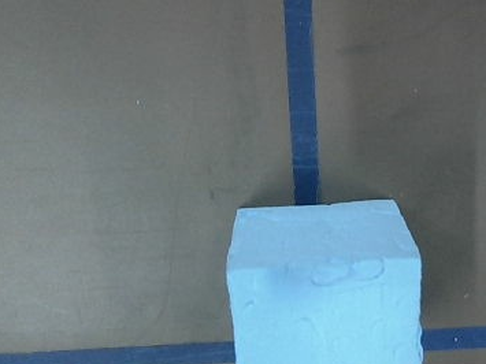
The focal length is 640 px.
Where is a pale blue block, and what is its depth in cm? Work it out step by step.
Position in the image: (322, 277)
Edge pixels: (234, 326), (417, 314)
Apparent size = √((417 - 234)² + (326 - 314)²) = 183 px
Real size ≈ 5.5 cm
Depth = focal length · real size / apparent size = 640 · 5.5 / 183 = 19.2 cm
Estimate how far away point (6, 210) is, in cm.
24.4
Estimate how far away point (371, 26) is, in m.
0.230
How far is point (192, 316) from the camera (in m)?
0.256
